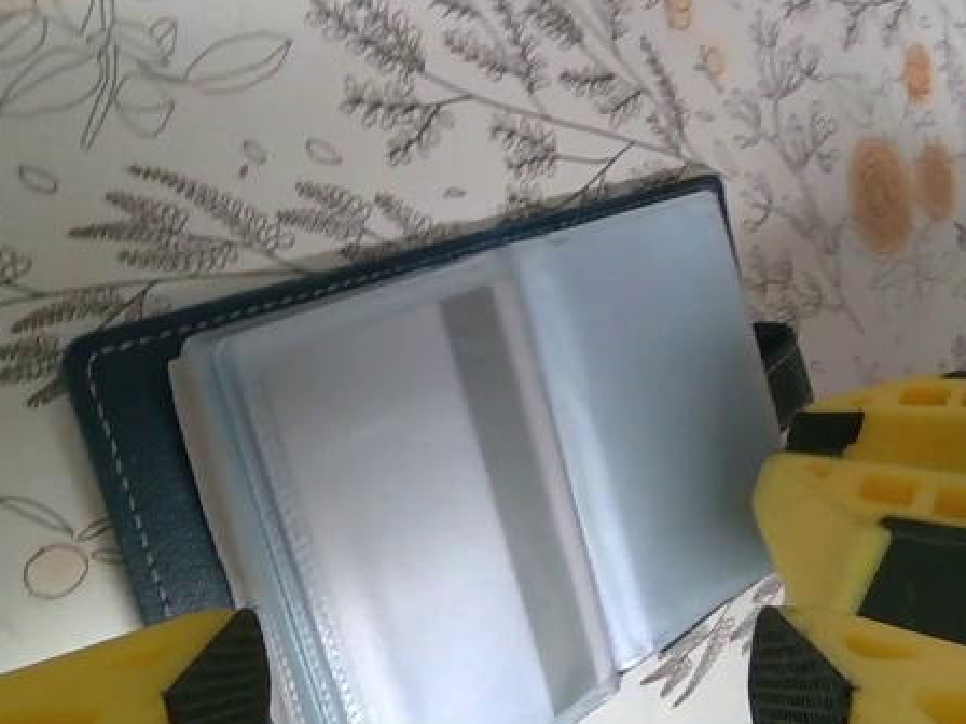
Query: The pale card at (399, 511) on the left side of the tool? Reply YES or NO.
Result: YES
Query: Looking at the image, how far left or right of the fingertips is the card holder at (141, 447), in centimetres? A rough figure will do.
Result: 5cm to the left, more or less.
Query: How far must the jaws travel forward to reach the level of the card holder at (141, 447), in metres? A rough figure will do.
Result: It's 0.04m.
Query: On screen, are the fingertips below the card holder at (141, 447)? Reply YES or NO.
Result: YES.
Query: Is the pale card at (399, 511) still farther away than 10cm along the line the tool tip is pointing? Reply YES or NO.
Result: NO
